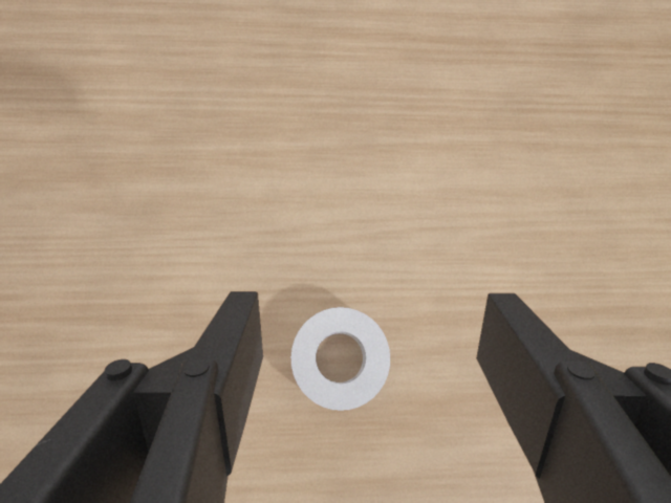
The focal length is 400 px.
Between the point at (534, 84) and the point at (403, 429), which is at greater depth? the point at (534, 84)
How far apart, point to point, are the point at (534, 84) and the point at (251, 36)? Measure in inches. approx. 9.5 inches
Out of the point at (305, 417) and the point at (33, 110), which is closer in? the point at (305, 417)
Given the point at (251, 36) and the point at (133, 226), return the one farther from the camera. the point at (251, 36)
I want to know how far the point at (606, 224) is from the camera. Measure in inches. approx. 12.0 inches
